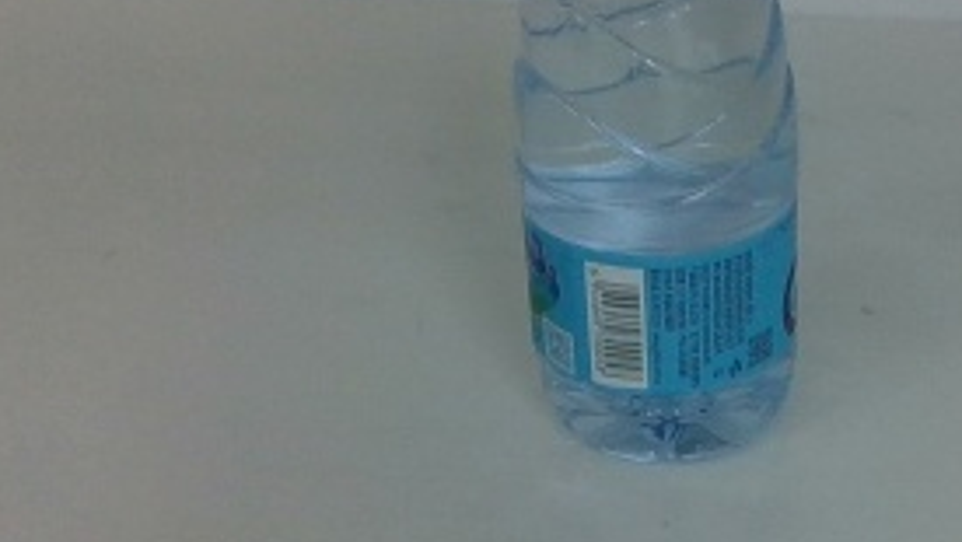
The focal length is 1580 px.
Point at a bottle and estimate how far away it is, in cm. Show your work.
Pixel: (648, 71)
Edge pixels: (515, 92), (792, 92)
Size in pixels = 792 - 515 = 277 px
Real size: about 6.1 cm
Depth = focal length * real size / size in pixels = 1580 * 6.1 / 277 = 34.8 cm
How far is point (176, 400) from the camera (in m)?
0.425
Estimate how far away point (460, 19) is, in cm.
64.4
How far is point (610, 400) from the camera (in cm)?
38.2
